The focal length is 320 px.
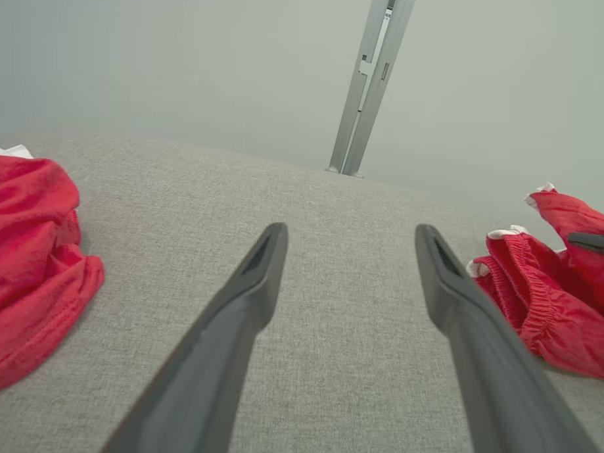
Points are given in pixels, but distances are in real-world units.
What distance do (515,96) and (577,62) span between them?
14.9cm

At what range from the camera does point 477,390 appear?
60mm

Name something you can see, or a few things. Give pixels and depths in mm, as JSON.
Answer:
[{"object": "shorts", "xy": [578, 306], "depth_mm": 220}]

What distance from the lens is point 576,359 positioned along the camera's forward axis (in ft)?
0.723

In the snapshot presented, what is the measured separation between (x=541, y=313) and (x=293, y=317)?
0.605ft

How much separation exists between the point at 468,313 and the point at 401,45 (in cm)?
70.9

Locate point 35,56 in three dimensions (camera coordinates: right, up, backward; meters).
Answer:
(-0.532, 0.341, -0.670)

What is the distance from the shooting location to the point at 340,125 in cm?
73.4

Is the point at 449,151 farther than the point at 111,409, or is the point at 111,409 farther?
the point at 449,151

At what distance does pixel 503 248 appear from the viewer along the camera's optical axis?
0.264m

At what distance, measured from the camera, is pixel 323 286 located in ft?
0.870

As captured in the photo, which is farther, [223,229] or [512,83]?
[512,83]

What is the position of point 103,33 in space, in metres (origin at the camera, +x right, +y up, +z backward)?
(-0.385, 0.376, -0.645)

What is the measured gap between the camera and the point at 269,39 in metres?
0.640

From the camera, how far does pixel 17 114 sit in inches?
29.07

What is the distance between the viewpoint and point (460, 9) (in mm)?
589

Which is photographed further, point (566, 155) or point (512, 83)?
point (566, 155)

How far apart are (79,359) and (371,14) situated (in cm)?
69.7
